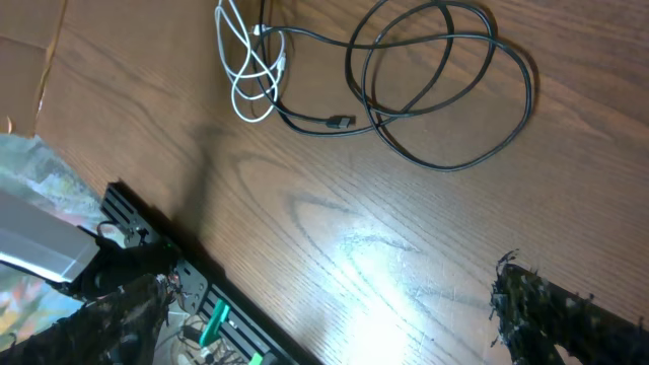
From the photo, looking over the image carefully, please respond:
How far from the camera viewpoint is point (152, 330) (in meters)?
0.09

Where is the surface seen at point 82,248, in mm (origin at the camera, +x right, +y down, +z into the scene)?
(-273, 78, 372)

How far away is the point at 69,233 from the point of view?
0.36 metres

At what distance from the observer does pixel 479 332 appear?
0.34 metres

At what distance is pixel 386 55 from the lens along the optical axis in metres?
0.38

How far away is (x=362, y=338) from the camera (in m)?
0.40

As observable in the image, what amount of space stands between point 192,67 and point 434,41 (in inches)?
14.73

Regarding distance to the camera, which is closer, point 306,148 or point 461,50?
point 461,50

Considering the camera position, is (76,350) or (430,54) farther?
(430,54)

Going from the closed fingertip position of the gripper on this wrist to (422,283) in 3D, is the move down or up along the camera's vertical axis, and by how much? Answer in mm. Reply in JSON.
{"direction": "down", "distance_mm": 79}

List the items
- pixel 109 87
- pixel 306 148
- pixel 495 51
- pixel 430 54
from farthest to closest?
pixel 109 87 > pixel 306 148 > pixel 430 54 > pixel 495 51

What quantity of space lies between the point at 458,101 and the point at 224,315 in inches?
16.42

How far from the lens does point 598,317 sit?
0.207ft

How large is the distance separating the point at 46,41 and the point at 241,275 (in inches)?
27.86

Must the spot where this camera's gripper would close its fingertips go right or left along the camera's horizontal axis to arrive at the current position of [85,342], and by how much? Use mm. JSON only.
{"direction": "left", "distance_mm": 47}

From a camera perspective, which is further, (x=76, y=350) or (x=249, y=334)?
(x=249, y=334)

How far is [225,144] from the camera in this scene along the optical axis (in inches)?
19.51

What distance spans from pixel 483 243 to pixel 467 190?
5.7cm

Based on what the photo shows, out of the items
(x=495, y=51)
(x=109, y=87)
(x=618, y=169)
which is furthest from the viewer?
(x=109, y=87)

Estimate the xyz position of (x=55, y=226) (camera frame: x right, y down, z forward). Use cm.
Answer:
(-28.7, 4.9, 35.1)

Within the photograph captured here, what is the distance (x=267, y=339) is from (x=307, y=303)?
0.08 metres

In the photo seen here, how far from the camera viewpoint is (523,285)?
82 millimetres

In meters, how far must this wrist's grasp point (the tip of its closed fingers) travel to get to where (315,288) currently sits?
0.35

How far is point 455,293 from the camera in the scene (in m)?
0.35

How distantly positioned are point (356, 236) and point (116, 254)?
0.31 metres

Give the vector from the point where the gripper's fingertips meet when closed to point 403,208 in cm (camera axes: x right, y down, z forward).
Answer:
(9.3, -0.4, 27.7)

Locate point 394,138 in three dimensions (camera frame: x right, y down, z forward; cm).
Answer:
(8.4, -4.8, 37.5)
